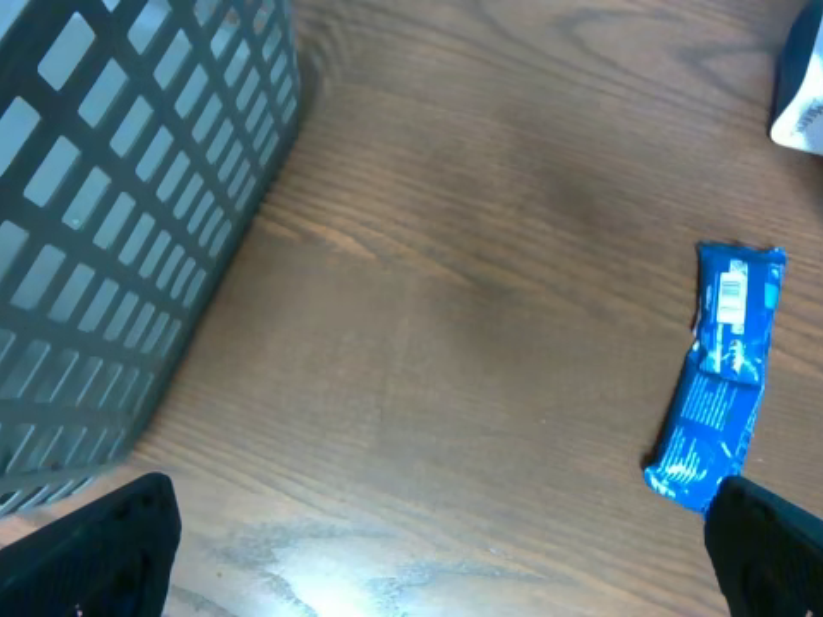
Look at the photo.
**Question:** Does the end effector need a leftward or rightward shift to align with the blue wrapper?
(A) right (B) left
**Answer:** (A)

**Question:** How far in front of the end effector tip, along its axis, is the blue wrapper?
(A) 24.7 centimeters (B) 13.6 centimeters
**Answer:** (A)

